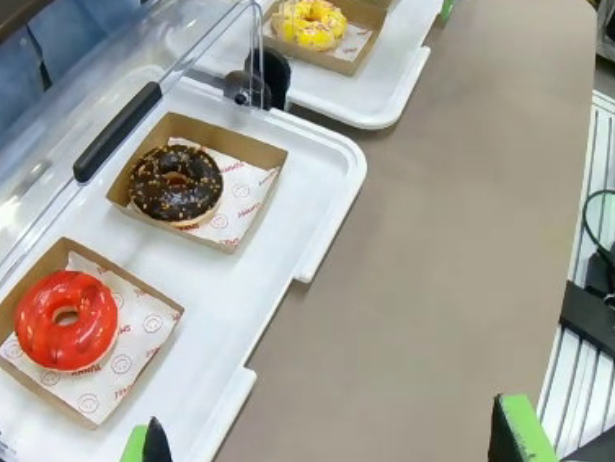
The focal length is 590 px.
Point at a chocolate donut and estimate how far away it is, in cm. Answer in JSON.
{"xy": [175, 182], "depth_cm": 57.3}
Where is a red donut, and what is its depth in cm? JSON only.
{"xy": [67, 320], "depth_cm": 49.1}
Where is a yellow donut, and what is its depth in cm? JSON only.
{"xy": [314, 23], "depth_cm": 71.9}
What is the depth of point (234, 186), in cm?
60.0
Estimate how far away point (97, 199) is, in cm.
58.3
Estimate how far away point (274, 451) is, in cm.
47.1
